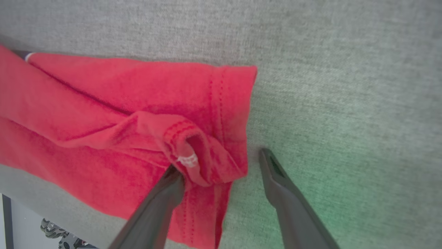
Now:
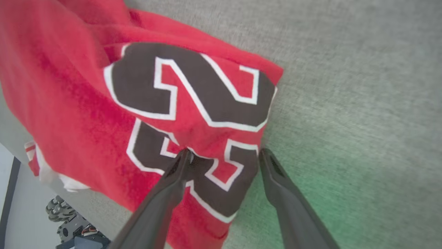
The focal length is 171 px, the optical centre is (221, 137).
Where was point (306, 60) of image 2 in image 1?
[206, 21]
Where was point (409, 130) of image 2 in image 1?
[321, 77]
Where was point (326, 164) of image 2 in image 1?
[248, 129]
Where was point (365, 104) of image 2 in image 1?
[273, 58]
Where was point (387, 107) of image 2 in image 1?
[295, 56]
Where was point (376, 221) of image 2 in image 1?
[306, 176]
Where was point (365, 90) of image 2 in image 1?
[270, 42]
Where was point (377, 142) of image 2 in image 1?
[291, 96]
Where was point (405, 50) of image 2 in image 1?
out of view
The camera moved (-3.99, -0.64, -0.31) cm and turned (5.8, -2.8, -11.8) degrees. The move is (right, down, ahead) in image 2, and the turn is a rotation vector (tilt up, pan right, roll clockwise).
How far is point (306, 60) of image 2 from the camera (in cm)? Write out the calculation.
Match in image 1: (206, 21)
Lens distortion: small
Without the rotation = (206, 21) rotated by (-5.8, 2.8, 11.8) degrees = (236, 45)
Parallax in x = 236 - 306 = -70 px
Pixels from centre = 236 - 221 = 15 px
Depth = (focal length * move right - pixels from centre * move ahead) / parallax = (171 * (-3.99) - 15 * (-0.31)) / (-70) = (-682.29 - (-4.65)) / (-70) = -677.64 / (-70) = 9.7 cm
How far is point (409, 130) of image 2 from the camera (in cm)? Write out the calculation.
Match in image 1: (321, 77)
Lens distortion: too large to triangulate
Depth by eye ~ 8.1 cm
